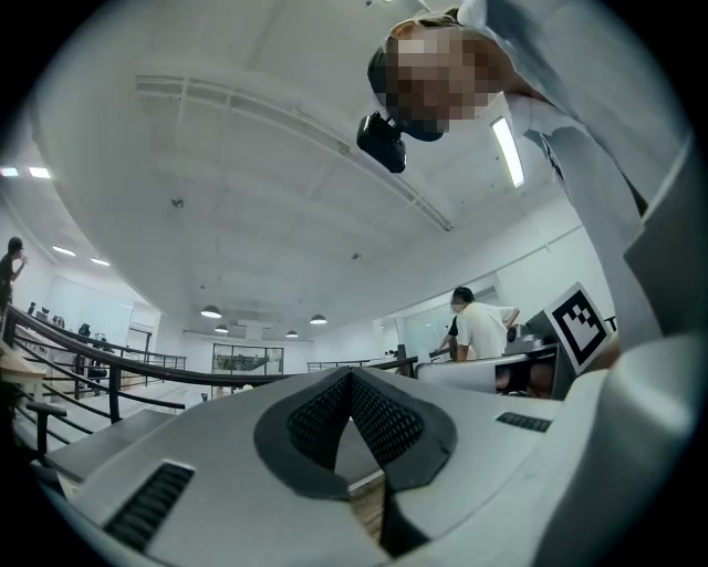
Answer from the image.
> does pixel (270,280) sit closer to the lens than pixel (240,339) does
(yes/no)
yes
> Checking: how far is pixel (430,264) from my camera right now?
~362 centimetres
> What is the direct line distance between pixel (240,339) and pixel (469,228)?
~820 centimetres
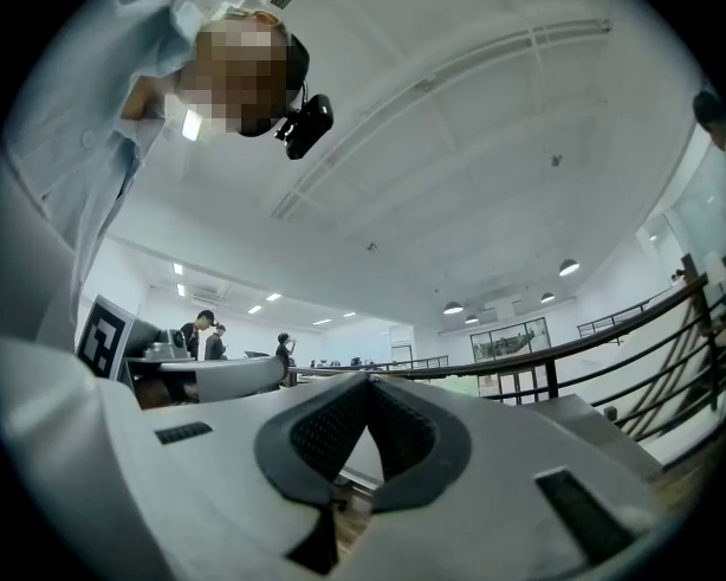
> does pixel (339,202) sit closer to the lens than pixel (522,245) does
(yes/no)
yes
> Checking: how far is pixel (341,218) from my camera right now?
~317 centimetres
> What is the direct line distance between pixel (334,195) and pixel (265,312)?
~565 centimetres
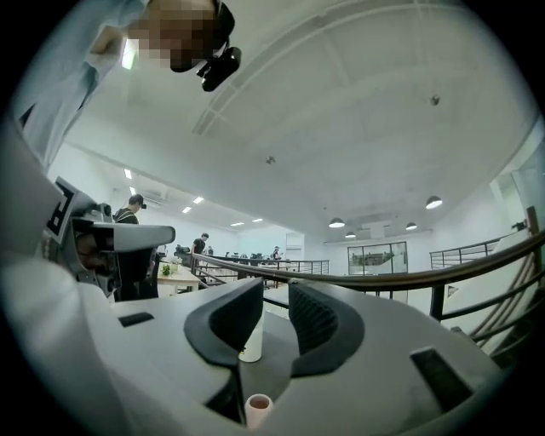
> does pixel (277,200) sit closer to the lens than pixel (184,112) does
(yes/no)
no
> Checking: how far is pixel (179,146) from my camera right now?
~206 centimetres
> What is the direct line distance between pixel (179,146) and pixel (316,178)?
~366 centimetres
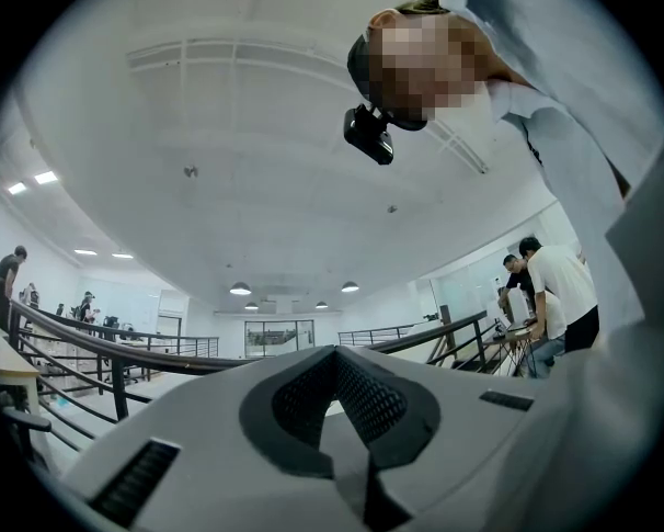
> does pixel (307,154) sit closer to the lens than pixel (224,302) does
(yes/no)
yes
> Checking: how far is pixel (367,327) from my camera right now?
~618 centimetres
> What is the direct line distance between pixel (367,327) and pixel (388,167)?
~555 centimetres
